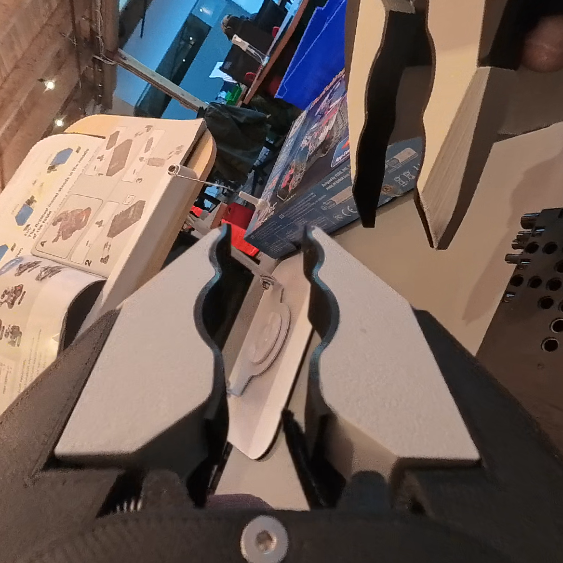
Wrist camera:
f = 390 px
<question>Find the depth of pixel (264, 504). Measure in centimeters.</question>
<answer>28.4 cm</answer>
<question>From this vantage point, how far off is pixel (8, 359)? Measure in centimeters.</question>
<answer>32.0 cm</answer>
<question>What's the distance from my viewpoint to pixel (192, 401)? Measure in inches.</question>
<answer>2.8 in</answer>
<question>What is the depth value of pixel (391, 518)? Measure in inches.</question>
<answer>2.1 in</answer>
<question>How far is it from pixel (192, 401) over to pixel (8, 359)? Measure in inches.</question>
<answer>13.0 in</answer>
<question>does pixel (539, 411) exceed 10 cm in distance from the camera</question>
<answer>yes</answer>
